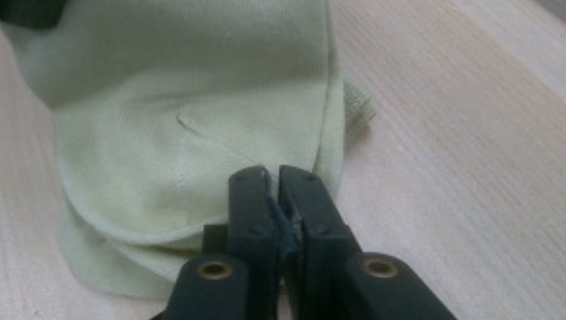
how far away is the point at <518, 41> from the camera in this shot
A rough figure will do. 15 cm.
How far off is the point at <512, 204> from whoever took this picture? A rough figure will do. 13 cm.
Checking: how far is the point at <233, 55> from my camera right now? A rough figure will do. 10 cm.
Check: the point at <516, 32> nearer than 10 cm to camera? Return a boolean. False
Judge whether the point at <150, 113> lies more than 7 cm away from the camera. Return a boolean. True
